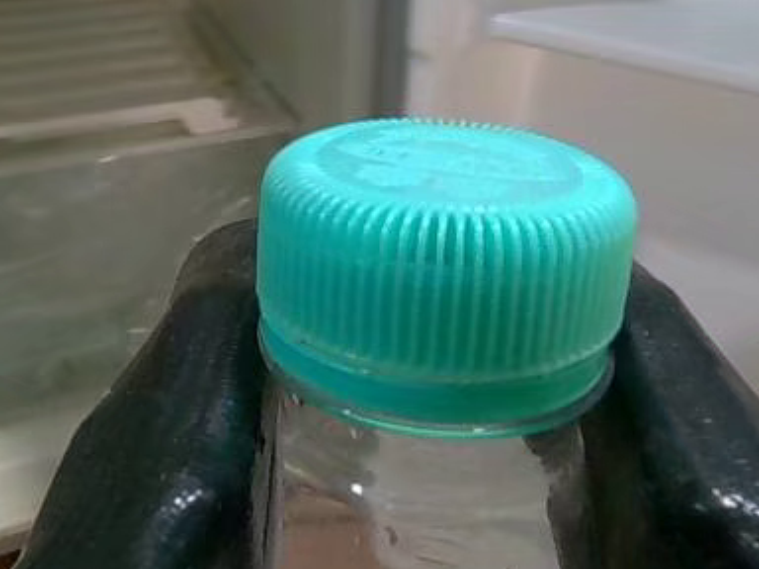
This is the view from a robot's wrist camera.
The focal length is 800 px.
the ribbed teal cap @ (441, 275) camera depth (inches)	2.3
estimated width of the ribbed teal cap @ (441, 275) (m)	0.031
